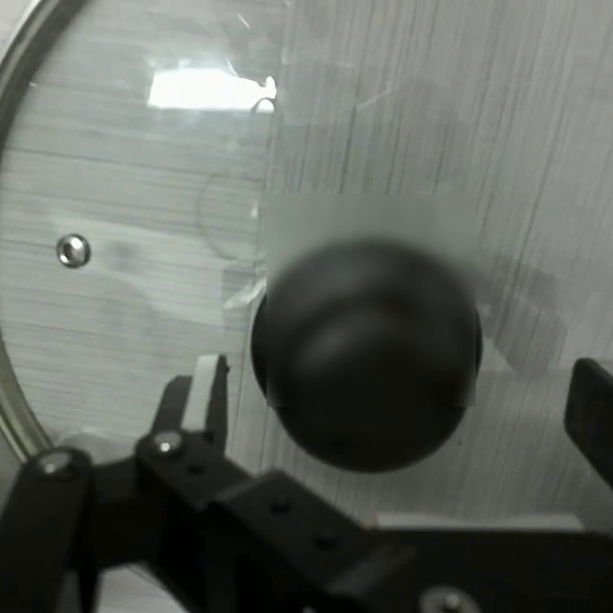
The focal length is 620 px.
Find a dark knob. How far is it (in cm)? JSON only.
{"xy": [371, 358], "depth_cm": 15.4}
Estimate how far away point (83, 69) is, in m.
0.179
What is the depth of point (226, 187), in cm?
18.9
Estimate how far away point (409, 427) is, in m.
0.159
